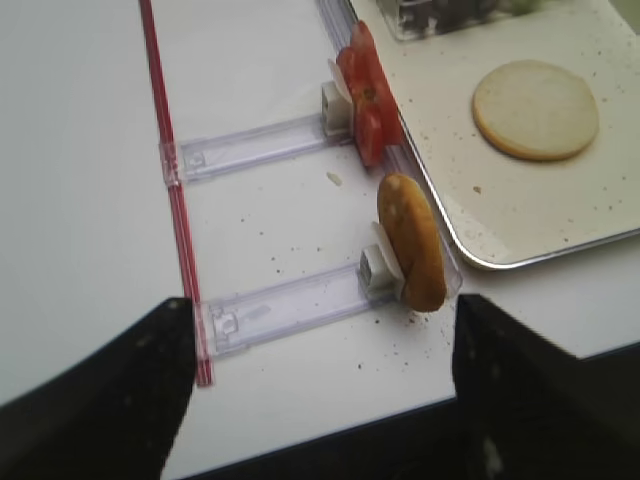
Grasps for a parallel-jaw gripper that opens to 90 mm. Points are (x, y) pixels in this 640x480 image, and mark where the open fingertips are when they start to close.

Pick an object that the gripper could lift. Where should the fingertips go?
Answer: [[372, 241], [447, 224]]

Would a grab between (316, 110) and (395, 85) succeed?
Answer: Yes

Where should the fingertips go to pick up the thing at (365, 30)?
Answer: [[317, 103], [396, 72]]

